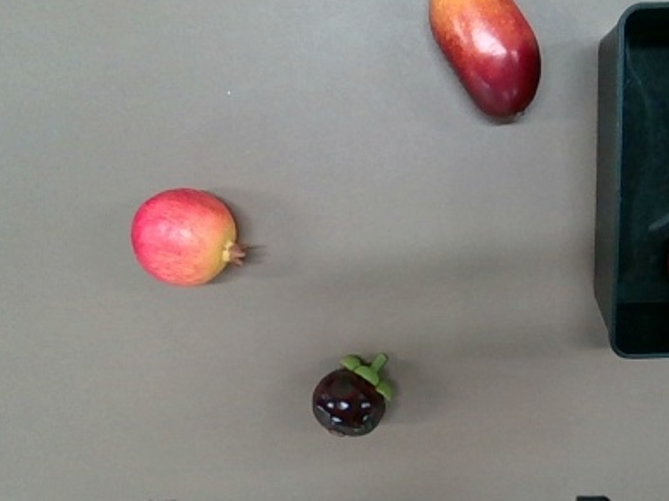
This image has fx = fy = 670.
Moving rightward in the image from the round red pomegranate-like fruit at (185, 237), is the gripper heading away from or toward the oblong red-yellow mango? toward
Rotate this image 180 degrees: would the round red pomegranate-like fruit at (185, 237) then appear higher than the oblong red-yellow mango? yes
If I poke the left side of the oblong red-yellow mango, as seen in the image, does it move closer to the round red pomegranate-like fruit at (185, 237)? no
